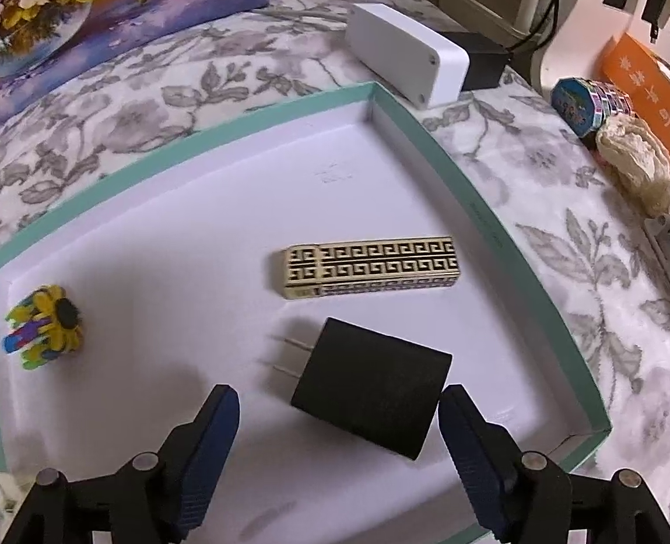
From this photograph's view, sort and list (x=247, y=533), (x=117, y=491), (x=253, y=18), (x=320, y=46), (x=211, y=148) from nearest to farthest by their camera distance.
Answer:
1. (x=117, y=491)
2. (x=247, y=533)
3. (x=211, y=148)
4. (x=320, y=46)
5. (x=253, y=18)

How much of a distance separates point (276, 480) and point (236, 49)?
1.111ft

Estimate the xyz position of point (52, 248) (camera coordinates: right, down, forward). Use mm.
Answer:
(-184, -20, 181)

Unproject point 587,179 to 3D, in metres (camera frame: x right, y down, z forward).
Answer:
(0.185, -0.072, 0.210)

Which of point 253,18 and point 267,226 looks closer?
point 267,226

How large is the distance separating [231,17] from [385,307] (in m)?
0.375

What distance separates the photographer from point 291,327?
0.530 feet

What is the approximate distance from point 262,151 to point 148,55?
9.39 inches

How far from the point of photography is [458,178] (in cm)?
17.0

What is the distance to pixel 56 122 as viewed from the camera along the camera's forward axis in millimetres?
257

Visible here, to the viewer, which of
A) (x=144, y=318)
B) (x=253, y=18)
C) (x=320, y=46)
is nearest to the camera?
(x=144, y=318)

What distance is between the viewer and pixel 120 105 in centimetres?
25.3

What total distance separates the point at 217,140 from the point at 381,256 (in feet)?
0.385

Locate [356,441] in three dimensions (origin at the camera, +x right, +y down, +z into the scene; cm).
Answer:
(0.9, 7.1, 13.8)

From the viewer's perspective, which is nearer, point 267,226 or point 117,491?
point 117,491

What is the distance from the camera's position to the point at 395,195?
19.5 cm

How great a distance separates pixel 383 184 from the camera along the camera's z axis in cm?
19.8

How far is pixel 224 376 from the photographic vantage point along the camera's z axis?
15.1cm

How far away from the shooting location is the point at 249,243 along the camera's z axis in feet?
0.597

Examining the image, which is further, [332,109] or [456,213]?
[332,109]

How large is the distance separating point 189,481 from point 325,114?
0.206 meters

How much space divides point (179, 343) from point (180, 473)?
0.099m

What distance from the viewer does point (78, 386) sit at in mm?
147
